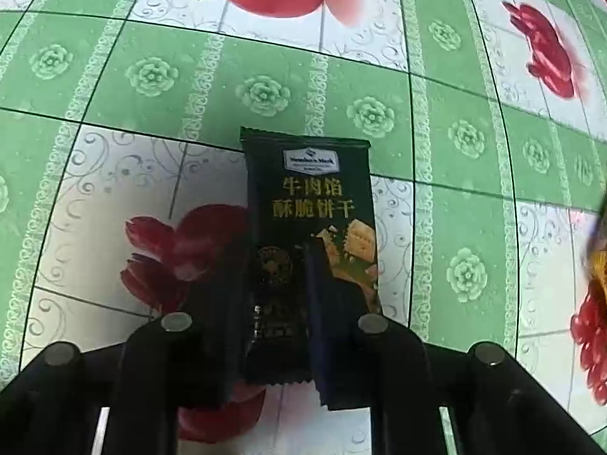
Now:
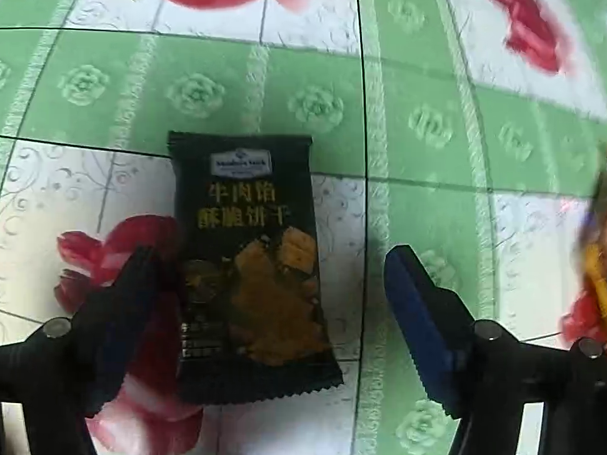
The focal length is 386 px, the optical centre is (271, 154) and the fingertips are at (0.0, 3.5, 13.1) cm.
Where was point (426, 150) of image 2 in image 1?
[463, 160]
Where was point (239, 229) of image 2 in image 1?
[310, 219]
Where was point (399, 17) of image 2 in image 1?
[439, 38]
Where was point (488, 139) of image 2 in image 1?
[513, 154]
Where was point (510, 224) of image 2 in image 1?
[530, 229]
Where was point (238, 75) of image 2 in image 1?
[301, 80]
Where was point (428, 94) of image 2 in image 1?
[464, 110]
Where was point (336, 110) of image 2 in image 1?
[388, 119]
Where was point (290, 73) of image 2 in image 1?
[347, 82]
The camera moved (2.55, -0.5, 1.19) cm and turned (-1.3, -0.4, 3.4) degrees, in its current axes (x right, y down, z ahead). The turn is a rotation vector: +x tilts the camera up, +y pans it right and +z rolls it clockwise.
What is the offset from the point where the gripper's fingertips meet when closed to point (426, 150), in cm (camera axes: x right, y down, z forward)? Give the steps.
Match in image 1: (463, 160)
Lens distortion: too large to triangulate
Depth by eye ≈ 15.1 cm
Right of the camera ≈ 6.4 cm
Down from the camera ≈ -0.2 cm
From the fingertips = (right, down, depth) - fingertips = (6.4, -0.2, 15.1) - (0.0, 3.5, 13.1) = (6.4, -3.7, 2.0) cm
Between the fingers? no
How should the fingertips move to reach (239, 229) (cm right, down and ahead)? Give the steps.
Match in image 1: (310, 219)
Lens distortion: small
Without the rotation = (310, 219) rotated by (1.3, 0.4, -3.4) degrees = (316, 208)
Parallax in x = 316 - 239 = 77 px
Pixels from centre = 316 - 271 = 45 px
Depth = (focal length · move right - pixels from centre · move ahead) / parallax = (386 · 2.55 - 45 · 1.19) / 77 = (984.3 - 53.55) / 77 = 930.75 / 77 = 12.1 cm
Right of the camera = (x - centre x) · depth / focal length = (239 - 271) · 12.1 / 386 = -1.0 cm
Down from the camera = (y - centre y) · depth / focal length = (229 - 154) · 12.1 / 386 = 2.4 cm
From the fingertips = (right, down, depth) - fingertips = (-1.0, 2.4, 12.1) - (0.0, 3.5, 13.1) = (-1.0, -1.1, -1.0) cm
Between the fingers? maybe
